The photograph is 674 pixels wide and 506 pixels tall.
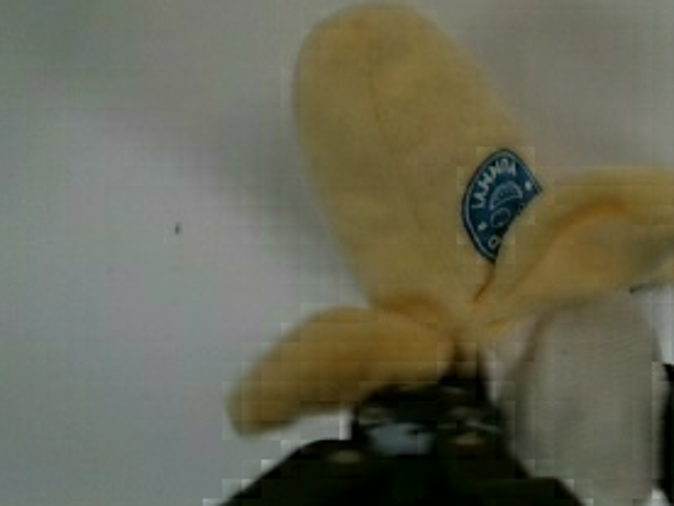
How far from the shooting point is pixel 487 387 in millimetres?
145

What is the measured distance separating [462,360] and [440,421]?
0.030 meters

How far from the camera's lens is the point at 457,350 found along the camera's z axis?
0.502 ft

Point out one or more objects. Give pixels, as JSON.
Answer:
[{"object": "banana", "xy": [445, 213]}, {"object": "small blue sticker", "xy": [496, 201]}]

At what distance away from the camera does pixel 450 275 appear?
0.158 metres

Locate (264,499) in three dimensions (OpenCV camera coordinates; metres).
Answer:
(-0.009, 0.031, 0.096)

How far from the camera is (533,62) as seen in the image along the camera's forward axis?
0.177 meters

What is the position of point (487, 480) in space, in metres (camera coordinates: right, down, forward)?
(0.019, 0.029, 0.095)

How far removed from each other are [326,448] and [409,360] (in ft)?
0.151

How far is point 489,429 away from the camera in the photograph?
0.116m

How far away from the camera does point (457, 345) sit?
0.153m

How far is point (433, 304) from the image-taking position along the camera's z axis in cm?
15.8

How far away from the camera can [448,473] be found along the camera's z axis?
3.99 inches
